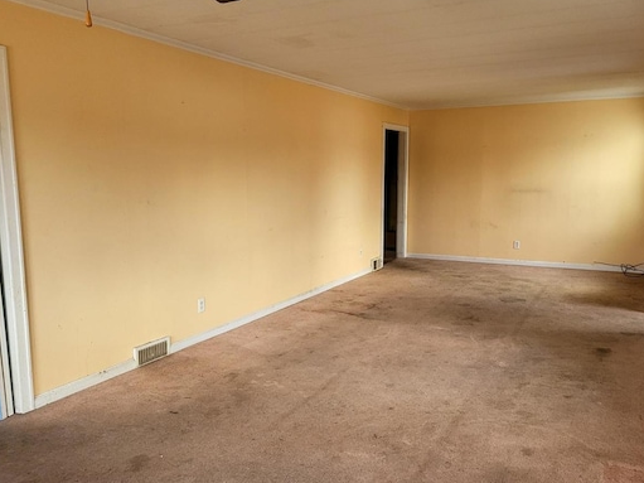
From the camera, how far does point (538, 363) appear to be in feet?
11.9

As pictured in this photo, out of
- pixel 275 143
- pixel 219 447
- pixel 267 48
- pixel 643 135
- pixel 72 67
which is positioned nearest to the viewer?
pixel 219 447

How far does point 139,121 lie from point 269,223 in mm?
1678

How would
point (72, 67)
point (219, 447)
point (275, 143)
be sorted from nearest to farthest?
point (219, 447) → point (72, 67) → point (275, 143)

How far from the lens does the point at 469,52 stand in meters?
4.14

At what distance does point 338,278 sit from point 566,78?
3.24 m

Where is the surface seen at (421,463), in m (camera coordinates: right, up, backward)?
(0.46, -1.02, -2.41)

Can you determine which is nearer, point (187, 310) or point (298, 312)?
point (187, 310)

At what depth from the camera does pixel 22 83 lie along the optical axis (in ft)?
9.38

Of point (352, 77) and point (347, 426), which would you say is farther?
point (352, 77)

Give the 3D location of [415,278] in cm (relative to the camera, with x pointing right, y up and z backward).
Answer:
(118, -46, -665)

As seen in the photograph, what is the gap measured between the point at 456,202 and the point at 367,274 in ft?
6.49

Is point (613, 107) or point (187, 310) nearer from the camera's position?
point (187, 310)

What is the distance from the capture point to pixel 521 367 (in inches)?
141

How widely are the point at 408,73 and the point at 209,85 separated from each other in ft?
6.53

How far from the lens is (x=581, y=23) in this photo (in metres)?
3.32

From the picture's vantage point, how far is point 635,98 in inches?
258

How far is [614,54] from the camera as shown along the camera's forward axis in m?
4.28

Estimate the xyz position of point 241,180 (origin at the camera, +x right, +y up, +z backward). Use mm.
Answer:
(-688, 516, -4516)

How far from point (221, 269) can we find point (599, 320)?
11.0 ft

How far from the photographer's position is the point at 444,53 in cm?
418

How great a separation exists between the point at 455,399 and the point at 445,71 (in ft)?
10.3

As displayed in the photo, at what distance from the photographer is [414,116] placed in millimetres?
7971
